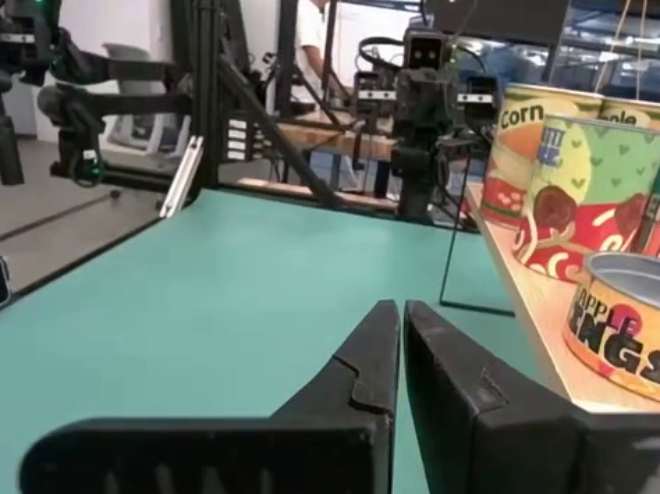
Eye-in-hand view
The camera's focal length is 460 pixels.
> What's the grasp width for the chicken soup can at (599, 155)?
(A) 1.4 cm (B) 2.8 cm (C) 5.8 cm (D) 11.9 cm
(C) 5.8 cm
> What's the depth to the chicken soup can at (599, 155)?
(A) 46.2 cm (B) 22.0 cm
(B) 22.0 cm
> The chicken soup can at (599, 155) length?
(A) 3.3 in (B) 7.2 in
(A) 3.3 in
